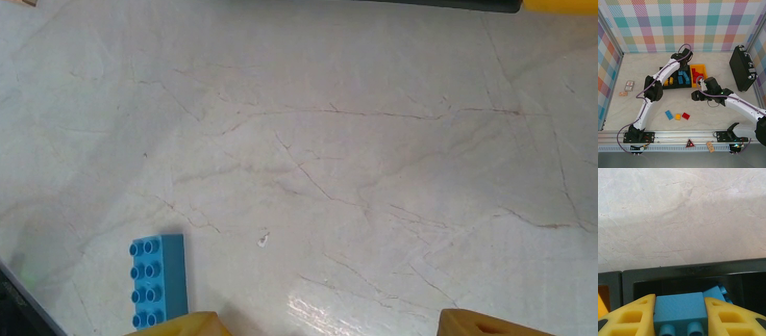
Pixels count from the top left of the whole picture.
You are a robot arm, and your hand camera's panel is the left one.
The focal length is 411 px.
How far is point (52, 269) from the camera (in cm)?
37.8
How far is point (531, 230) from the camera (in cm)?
18.2
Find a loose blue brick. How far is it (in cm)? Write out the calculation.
Location: (159, 280)
Edges: (133, 283), (186, 279)
Span in pixels = √((186 - 133)² + (283 - 279)²) = 53 px
Real span ≈ 3.7 cm
Distance = focal length · real span / span in pixels = 411 · 3.7 / 53 = 28.7 cm
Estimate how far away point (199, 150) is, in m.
0.29
